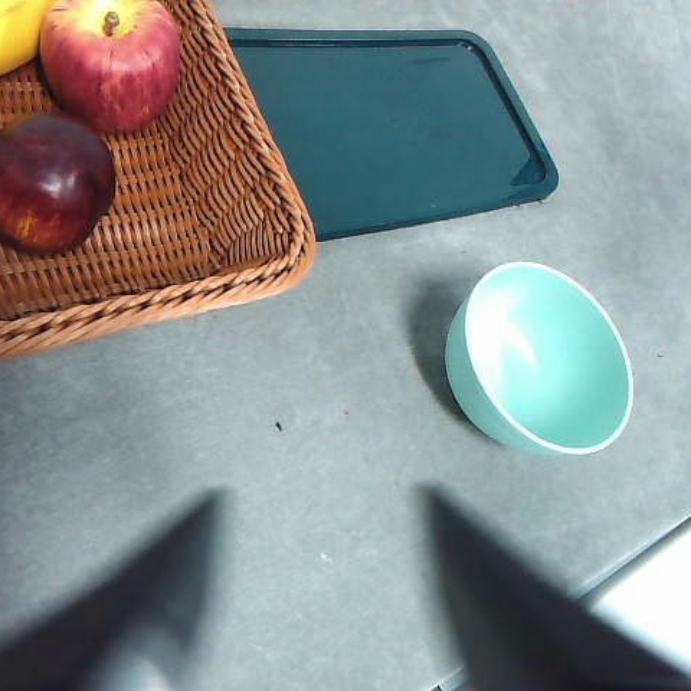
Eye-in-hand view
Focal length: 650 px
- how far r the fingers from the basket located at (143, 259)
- 26.7cm
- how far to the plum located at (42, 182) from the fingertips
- 23.5cm
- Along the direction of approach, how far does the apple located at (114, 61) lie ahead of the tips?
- 24.5cm
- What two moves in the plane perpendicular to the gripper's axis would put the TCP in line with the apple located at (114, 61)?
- Left 10.4cm / up 8.9cm
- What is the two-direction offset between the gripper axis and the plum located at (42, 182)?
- Left 12.7cm / up 3.7cm
